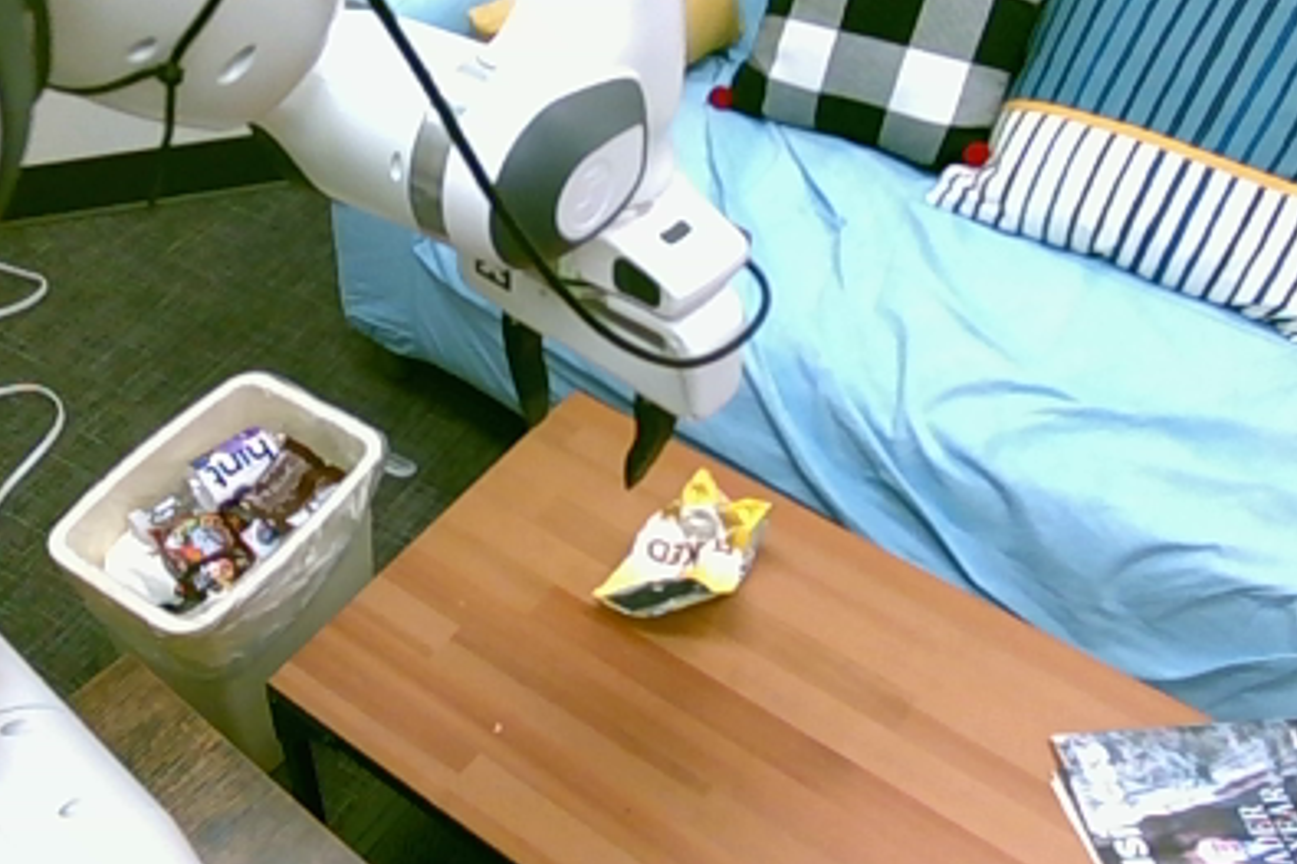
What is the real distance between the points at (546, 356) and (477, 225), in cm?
26.0
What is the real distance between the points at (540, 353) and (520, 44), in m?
0.277
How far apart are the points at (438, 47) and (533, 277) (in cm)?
19.8
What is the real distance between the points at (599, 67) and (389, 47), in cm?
10.0
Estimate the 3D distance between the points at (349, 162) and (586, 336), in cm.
20.7
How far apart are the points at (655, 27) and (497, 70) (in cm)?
8.7
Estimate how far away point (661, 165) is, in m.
0.681
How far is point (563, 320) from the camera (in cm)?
77.9
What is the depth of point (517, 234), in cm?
59.2
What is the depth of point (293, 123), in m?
0.617
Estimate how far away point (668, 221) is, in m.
0.695
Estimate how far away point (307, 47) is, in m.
0.410
